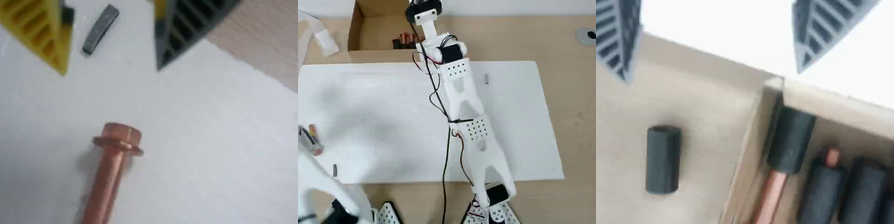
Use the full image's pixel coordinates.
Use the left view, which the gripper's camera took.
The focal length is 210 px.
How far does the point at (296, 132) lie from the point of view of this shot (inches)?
~7.3 inches
